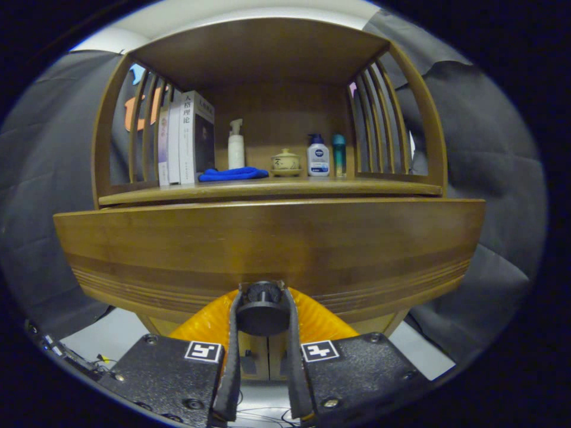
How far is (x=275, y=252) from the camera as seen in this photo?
0.157 m

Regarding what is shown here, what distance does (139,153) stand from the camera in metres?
0.320

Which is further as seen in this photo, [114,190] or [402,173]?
[402,173]

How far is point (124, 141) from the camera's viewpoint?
2.255 ft

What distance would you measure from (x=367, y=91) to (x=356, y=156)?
0.754 ft

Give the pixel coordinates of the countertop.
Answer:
(386, 186)

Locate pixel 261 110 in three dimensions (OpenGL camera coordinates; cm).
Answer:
(-6.2, 34.8, -48.1)

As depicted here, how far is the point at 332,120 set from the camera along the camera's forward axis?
1.637 feet

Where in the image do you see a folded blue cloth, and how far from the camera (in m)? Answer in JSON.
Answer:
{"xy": [232, 173], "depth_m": 0.403}

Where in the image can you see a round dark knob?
(262, 312)

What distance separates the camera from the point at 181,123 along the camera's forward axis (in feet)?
1.108

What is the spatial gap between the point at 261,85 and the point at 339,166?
375 mm

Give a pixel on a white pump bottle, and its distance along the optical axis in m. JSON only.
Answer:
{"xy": [236, 145], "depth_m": 0.466}

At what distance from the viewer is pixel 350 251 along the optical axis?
0.163 metres

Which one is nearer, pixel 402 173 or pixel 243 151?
pixel 402 173

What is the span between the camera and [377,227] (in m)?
0.160

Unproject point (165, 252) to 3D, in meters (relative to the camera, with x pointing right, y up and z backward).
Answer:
(-0.110, -0.041, -0.148)

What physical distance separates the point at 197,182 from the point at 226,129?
0.223 meters

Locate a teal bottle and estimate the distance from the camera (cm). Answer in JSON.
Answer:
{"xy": [339, 154], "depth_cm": 51.5}

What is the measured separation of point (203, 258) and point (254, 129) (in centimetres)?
47.3

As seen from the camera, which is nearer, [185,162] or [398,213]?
[398,213]

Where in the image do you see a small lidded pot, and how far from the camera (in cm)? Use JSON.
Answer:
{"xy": [286, 162], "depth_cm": 45.8}

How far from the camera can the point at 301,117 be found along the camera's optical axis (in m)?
0.494
